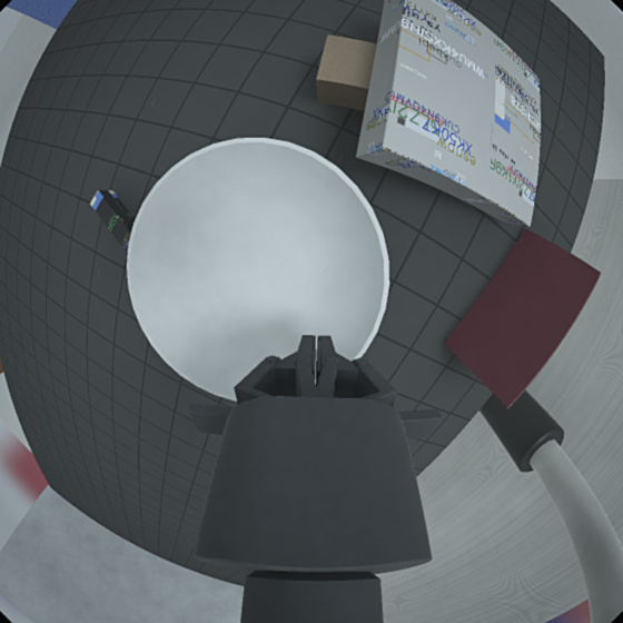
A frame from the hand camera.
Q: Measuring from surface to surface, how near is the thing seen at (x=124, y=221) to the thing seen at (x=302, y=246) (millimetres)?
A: 20 millimetres
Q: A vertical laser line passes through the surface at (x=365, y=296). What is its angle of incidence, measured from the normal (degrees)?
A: 55°
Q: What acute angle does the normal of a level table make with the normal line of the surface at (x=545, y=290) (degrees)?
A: 61°
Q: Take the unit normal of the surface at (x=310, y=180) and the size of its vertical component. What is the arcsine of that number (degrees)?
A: 38°
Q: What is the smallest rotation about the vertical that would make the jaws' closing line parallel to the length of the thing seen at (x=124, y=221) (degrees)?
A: 46°
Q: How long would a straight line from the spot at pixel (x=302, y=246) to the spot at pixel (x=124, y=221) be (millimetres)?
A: 150 millimetres
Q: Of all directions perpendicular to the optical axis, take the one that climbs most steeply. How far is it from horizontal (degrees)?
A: 19°
